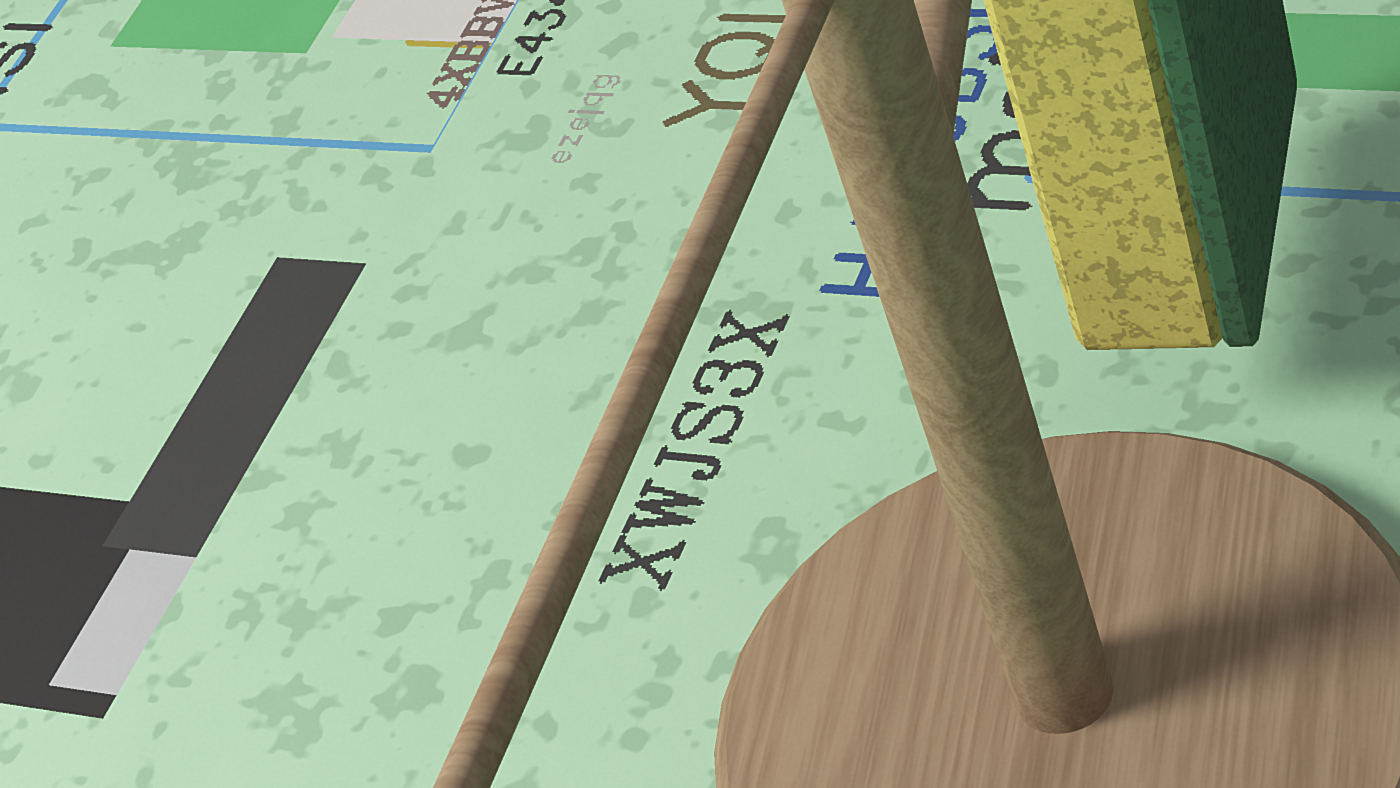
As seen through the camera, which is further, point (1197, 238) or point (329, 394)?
point (329, 394)

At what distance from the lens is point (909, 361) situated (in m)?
0.462

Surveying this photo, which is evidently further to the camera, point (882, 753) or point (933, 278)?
point (882, 753)

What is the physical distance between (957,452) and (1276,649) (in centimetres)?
8.4

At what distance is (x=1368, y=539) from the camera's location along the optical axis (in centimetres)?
53.3

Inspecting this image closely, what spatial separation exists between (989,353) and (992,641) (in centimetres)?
9.5

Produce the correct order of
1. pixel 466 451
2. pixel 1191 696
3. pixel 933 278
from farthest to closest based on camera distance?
pixel 466 451, pixel 1191 696, pixel 933 278

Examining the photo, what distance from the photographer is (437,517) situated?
621 mm

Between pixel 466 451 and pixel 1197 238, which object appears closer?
pixel 1197 238

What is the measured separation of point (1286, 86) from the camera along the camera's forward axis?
58.2 cm

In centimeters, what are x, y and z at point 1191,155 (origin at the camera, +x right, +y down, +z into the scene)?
(8.4, -4.1, 51.7)

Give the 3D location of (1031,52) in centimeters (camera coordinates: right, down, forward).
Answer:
(5.5, -5.7, 50.8)

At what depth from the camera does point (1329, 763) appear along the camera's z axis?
1.649ft

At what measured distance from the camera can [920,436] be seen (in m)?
0.599

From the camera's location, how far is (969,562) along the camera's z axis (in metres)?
0.498

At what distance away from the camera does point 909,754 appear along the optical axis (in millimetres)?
528

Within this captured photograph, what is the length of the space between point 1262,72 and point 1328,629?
0.106 metres

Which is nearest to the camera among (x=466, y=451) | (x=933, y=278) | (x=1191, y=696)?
(x=933, y=278)

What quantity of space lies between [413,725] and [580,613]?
0.039m

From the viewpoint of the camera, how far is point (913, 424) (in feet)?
1.974

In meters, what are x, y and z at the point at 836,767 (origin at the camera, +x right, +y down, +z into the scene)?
(0.024, 0.065, 0.530)

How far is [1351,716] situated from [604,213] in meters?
0.229
